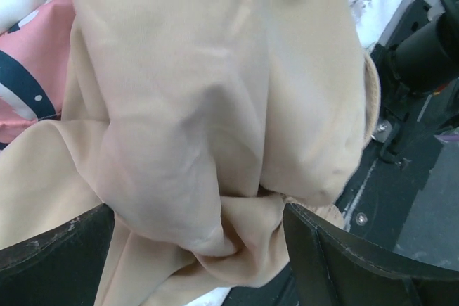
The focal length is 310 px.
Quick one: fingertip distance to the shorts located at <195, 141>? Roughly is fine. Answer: 4 cm
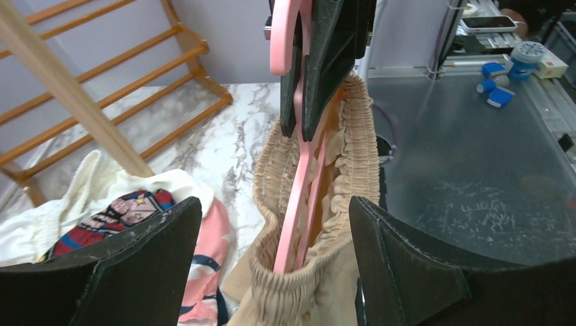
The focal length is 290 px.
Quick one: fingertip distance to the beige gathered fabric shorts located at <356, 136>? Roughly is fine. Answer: 17 cm
